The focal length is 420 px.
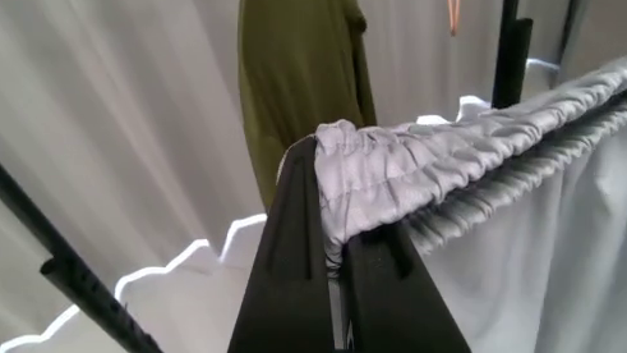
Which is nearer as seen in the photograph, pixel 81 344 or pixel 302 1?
pixel 302 1

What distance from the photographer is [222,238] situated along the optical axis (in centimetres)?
140.7

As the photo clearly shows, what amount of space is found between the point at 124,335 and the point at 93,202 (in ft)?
2.329

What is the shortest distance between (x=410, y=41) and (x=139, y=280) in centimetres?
121.8

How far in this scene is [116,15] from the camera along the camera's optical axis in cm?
91.0

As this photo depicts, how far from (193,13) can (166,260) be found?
80.6 cm

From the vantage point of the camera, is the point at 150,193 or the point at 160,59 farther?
the point at 150,193

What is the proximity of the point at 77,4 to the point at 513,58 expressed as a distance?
2.888 ft

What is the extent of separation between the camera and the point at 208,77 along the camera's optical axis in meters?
1.112

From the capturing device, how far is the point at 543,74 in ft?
6.057

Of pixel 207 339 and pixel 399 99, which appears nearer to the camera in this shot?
pixel 207 339

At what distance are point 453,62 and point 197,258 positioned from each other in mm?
1174

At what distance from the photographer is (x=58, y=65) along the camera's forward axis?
0.903 metres

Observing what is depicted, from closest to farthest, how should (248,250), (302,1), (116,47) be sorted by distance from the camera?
1. (302,1)
2. (116,47)
3. (248,250)

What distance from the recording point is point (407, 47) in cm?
142.7

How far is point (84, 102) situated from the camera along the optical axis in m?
0.980

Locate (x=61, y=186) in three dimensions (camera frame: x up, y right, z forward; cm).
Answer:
(-2.6, -67.4, 106.1)

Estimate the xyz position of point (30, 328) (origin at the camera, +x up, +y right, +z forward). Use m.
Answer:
(-0.476, -0.890, 1.244)

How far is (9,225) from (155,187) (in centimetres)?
38.4

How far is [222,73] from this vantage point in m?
1.128

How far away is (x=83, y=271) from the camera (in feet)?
1.573

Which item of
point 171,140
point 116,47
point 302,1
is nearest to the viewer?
point 302,1

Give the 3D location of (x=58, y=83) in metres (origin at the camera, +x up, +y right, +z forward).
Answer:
(0.218, -0.602, 0.924)
